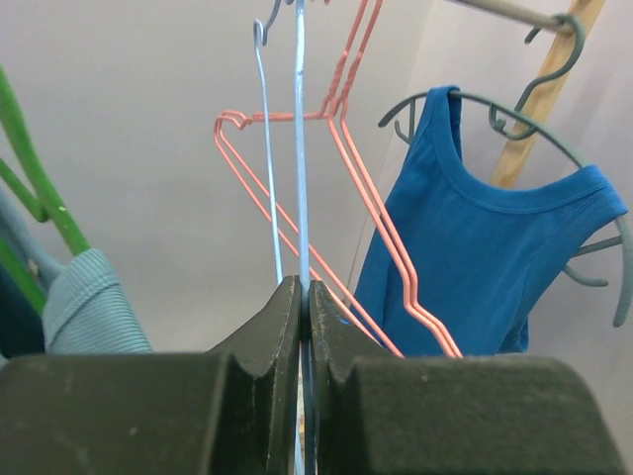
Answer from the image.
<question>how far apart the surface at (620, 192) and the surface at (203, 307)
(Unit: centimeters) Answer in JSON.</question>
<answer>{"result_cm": 59.7}</answer>
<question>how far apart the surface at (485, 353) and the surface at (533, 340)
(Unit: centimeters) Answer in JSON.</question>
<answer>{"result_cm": 23.1}</answer>
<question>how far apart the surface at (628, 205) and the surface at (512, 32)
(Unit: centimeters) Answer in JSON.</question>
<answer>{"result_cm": 27.4}</answer>
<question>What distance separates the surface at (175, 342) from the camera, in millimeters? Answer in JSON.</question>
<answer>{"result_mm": 630}</answer>
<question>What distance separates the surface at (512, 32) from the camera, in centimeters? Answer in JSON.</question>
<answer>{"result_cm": 52.6}</answer>
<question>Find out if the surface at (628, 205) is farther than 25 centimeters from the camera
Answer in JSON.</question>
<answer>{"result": true}</answer>
